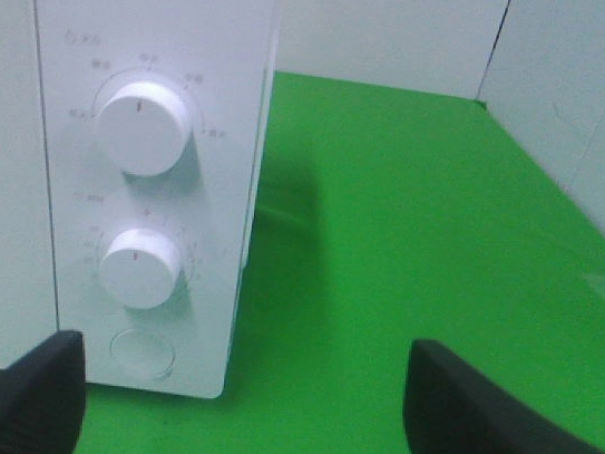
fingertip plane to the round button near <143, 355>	16.2 cm
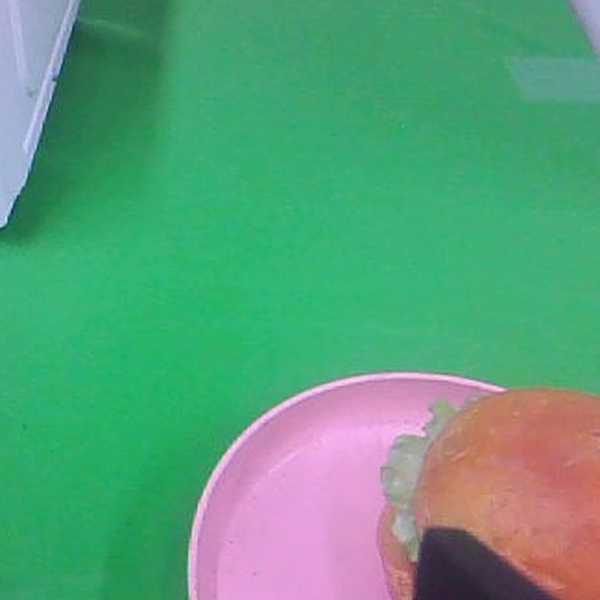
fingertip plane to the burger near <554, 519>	15.2 cm
